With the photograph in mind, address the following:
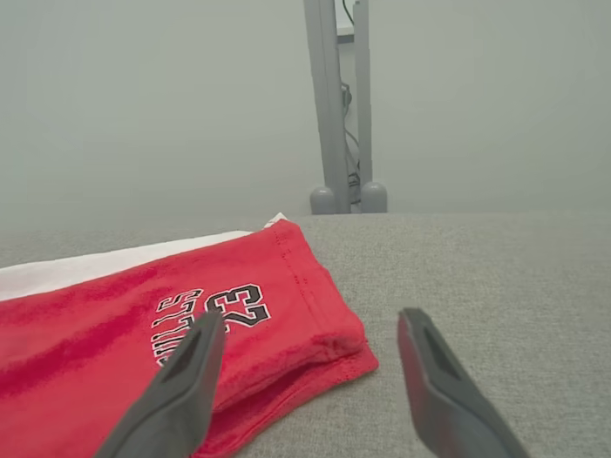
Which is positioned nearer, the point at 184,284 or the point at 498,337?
the point at 498,337

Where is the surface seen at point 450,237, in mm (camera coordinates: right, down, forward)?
(100, 6, 300)

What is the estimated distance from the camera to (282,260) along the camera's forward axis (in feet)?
0.872

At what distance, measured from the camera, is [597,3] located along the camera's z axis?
48.2 centimetres

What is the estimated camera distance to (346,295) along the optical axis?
25.4 centimetres

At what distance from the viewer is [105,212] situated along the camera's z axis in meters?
0.734

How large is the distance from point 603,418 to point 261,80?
53.3cm

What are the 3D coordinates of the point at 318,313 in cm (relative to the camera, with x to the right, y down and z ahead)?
(0.6, 4.2, 21.1)

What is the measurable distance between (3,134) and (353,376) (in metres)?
0.739

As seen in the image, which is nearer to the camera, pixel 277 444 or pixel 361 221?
pixel 277 444

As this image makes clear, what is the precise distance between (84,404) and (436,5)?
531 mm

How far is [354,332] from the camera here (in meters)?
0.194

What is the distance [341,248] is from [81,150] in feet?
1.800

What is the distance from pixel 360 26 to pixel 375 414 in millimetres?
488

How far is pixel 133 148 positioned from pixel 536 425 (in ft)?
2.116

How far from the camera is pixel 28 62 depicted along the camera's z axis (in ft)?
2.054

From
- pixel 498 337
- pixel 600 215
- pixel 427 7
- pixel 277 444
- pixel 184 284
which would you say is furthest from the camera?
pixel 427 7

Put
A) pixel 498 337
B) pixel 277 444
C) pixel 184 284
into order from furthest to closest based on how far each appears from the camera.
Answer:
pixel 184 284, pixel 498 337, pixel 277 444

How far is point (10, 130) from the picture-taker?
684 mm

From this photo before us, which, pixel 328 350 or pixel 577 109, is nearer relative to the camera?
pixel 328 350

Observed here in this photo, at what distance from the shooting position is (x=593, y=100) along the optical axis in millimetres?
528

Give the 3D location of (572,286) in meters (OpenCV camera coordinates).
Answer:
(0.148, 0.032, 0.235)

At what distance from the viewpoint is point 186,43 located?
22.89 inches
